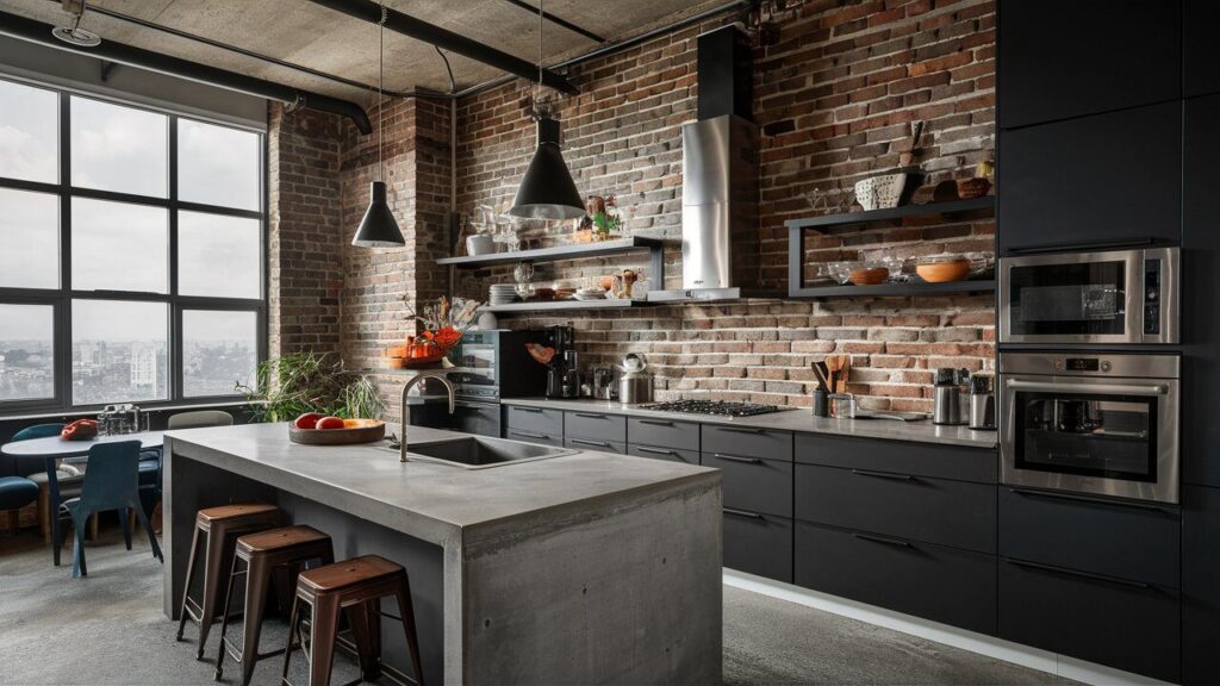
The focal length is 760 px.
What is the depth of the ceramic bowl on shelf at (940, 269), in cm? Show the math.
Edge pixels: (915, 269), (971, 267)
True size ≈ 26.6 cm
Size in the image = √((971 − 915)² + (269 − 267)²) = 56 px
Distance from the camera = focal length × true size ÷ size in the image = 760 × 26.6 ÷ 56 = 361.0 cm
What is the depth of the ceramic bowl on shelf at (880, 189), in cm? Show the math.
Edge pixels: (853, 192), (906, 186)
True size ≈ 26.5 cm
Size in the image = √((906 − 853)² + (192 − 186)²) = 53 px
Distance from the camera = focal length × true size ÷ size in the image = 760 × 26.5 ÷ 53 = 380.0 cm
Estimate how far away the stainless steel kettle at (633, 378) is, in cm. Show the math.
Edge pixels: (636, 352), (636, 404)
True size ≈ 33.8 cm
Size in the image = 404 − 352 = 52 px
Distance from the camera = focal length × true size ÷ size in the image = 760 × 33.8 ÷ 52 = 494.0 cm
